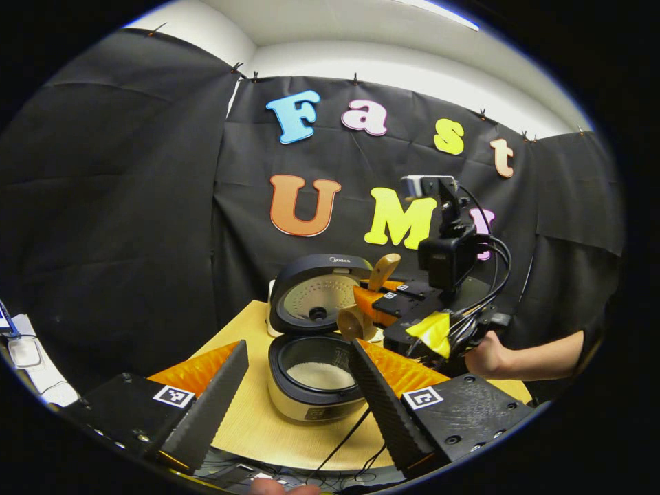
Question: How far from the camera would you say the rice cooker @ (315, 357) is? [cm] Tell me briefly.
Answer: Looks like 49.5 centimeters.

Question: Which is the more faraway one, the point at (307, 388) or the point at (157, 230)? Tell me briefly.
Answer: That's the point at (157, 230).

Question: The point at (335, 229) further away than the point at (150, 262)? Return a boolean.
Answer: True

Question: what depth is the point at (150, 228) at
[cm] Tell me briefly.
Answer: Around 62.3 centimeters.

Question: What depth would a depth sensor at the camera report for the point at (275, 303)? [cm] Tell me briefly.
Answer: It's 39.1 centimeters away.

Question: Estimate, in the real 3D scene, the distance from the point at (360, 240) to the rice cooker @ (315, 357). [cm] Tell me briefly.
Answer: roughly 63.5 centimeters

Question: Please tell me the depth of the point at (360, 240) as seen from the camera. [cm] Tell me briefly.
Answer: 99.5 centimeters.

